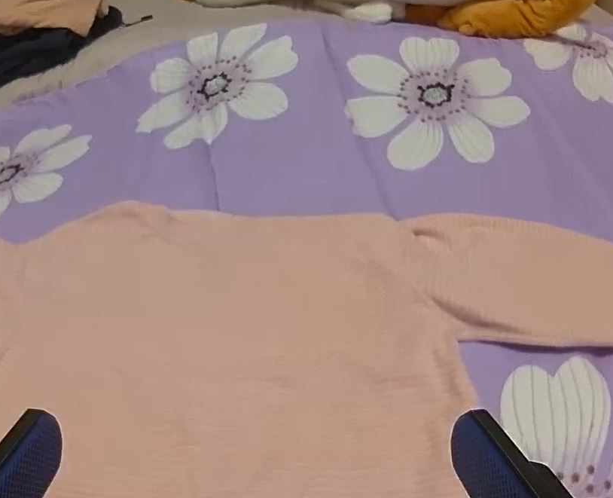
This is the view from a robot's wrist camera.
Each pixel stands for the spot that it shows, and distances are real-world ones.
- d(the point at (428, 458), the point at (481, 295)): 130 mm
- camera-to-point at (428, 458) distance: 243 mm
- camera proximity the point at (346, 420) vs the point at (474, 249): the point at (346, 420)
